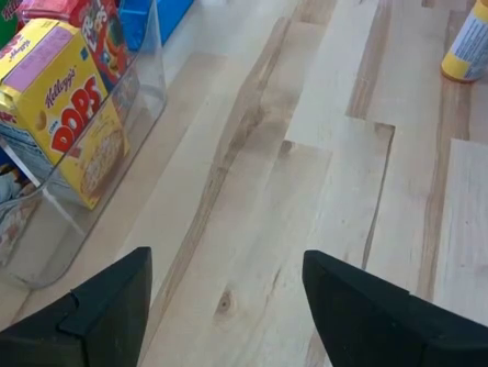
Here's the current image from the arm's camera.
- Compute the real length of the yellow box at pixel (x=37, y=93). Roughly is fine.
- roughly 5 inches
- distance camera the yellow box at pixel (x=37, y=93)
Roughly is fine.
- roughly 8 inches
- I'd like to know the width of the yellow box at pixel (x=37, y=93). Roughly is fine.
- roughly 3 inches
